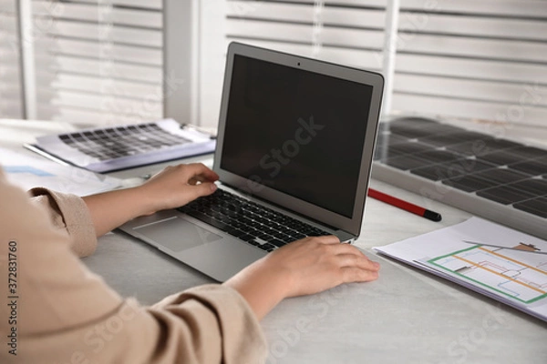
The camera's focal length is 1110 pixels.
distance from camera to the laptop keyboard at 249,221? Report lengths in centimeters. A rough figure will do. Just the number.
163

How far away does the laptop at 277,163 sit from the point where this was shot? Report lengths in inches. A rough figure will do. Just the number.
66

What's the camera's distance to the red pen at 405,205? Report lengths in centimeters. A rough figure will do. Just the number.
175

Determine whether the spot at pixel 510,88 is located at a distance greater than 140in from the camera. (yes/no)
no

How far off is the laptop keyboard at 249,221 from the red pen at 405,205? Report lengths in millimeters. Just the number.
273

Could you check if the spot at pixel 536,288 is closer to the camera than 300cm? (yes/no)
yes

